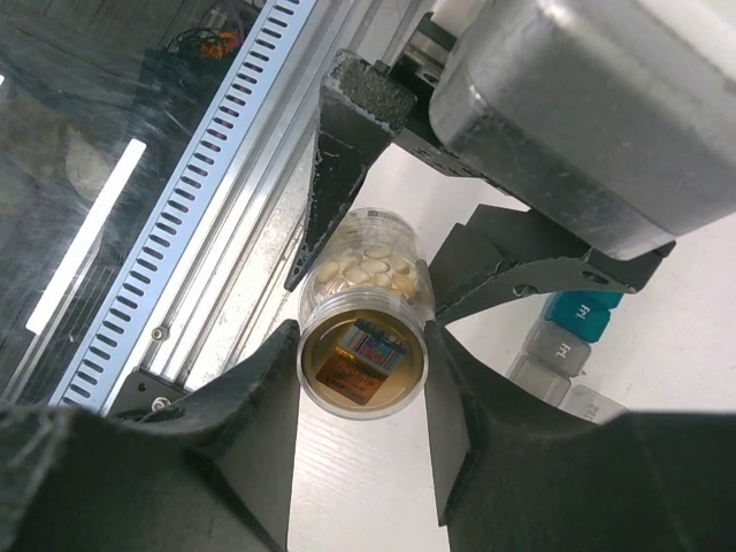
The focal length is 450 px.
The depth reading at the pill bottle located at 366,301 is 13.1 centimeters.
